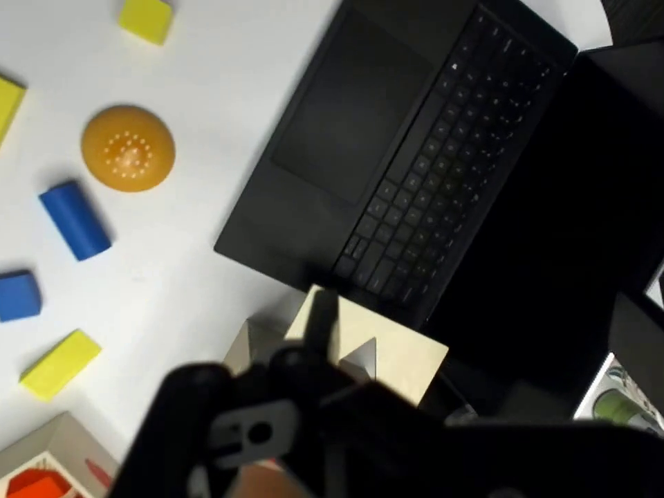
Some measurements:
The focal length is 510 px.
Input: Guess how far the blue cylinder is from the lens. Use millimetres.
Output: Approximately 402 millimetres.
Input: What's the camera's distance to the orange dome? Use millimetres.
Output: Approximately 413 millimetres.
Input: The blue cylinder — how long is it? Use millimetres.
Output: Approximately 60 millimetres.
